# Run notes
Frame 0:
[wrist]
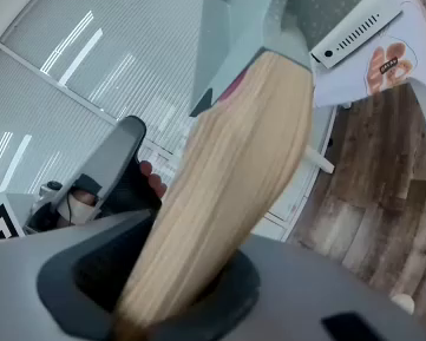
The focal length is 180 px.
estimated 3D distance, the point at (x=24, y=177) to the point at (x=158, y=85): 98 cm.
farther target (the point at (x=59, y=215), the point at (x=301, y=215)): The point at (x=301, y=215).
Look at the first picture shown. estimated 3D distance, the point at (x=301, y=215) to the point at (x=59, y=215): 142 cm.
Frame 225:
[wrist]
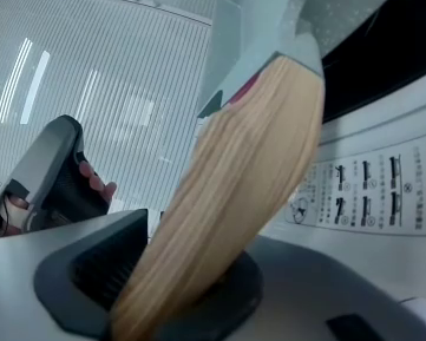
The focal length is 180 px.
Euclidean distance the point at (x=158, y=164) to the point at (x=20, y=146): 69 cm.
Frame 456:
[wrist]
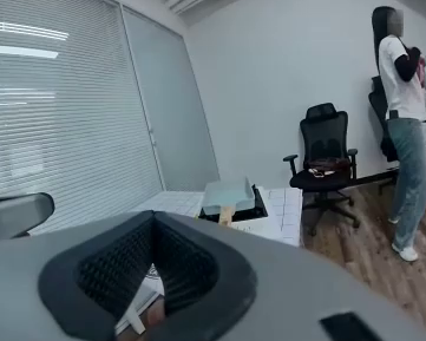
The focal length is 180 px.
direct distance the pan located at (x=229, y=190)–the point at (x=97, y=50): 119 cm.
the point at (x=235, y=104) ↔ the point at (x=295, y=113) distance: 74 cm.
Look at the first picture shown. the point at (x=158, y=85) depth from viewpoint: 87 cm.
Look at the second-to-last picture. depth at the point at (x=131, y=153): 71 cm.
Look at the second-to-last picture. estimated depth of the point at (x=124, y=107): 66 cm.
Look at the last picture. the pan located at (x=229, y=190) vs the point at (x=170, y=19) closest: The pan located at (x=229, y=190).
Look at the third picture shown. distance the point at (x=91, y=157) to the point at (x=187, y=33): 233 cm.
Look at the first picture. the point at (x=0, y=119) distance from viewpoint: 56 cm.
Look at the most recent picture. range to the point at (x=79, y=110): 75 cm.
